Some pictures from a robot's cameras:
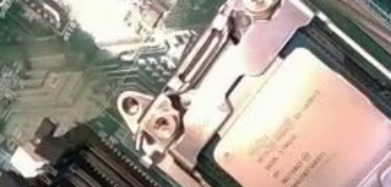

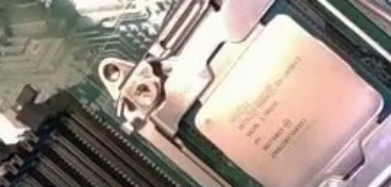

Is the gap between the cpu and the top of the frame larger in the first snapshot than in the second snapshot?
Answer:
Yes
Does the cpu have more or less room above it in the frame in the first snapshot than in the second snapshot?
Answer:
More
